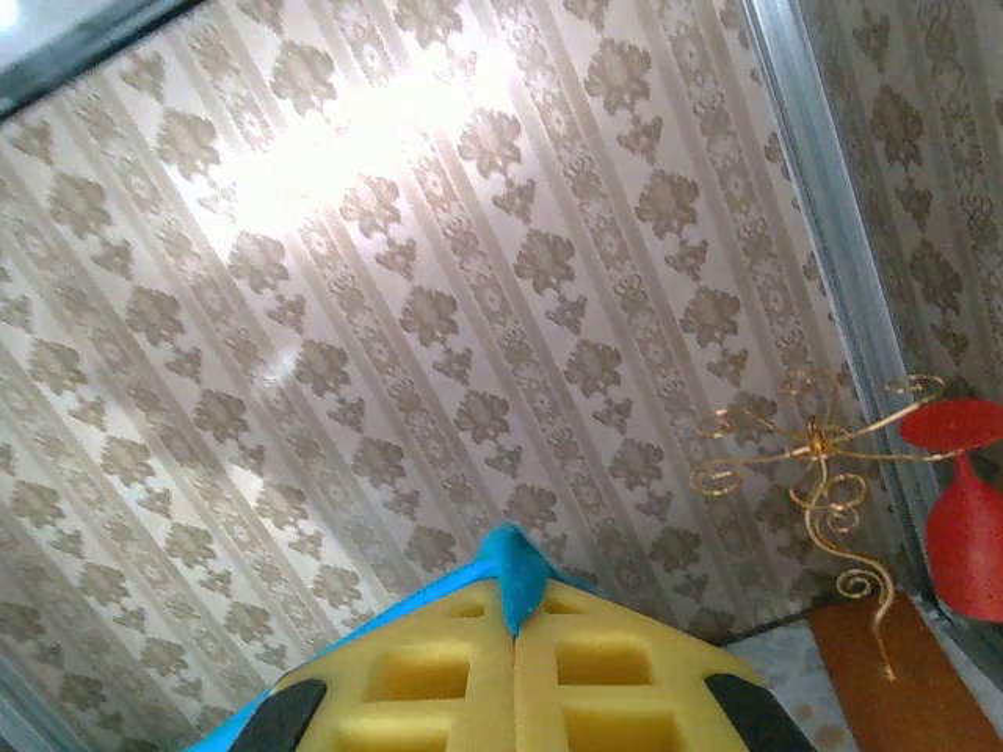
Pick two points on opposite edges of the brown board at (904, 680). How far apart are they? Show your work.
Real size: about 12.2 cm
Opposite edges: (842, 707), (950, 661)
Apparent size = sqrt((950 - 842)^2 + (707 - 661)^2) = 117 px
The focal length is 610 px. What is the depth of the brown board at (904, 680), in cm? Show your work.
Depth = focal length * real size / apparent size = 610 * 12.2 / 117 = 63.6 cm
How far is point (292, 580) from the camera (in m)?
0.802
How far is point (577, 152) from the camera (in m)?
0.624
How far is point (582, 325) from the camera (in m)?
0.684
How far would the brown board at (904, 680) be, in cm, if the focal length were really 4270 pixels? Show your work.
Depth = focal length * real size / apparent size = 4270 * 12.2 / 117 = 445.2 cm
